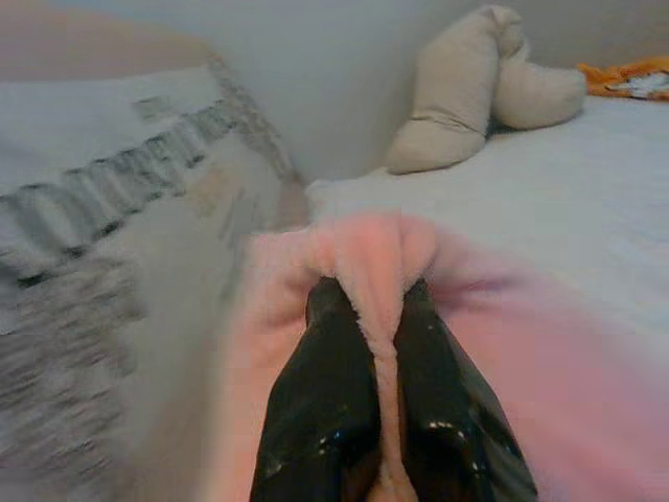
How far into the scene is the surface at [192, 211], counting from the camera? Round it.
20 in
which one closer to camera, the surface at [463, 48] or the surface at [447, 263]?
the surface at [447, 263]
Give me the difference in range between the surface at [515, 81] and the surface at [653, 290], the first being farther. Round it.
20 in
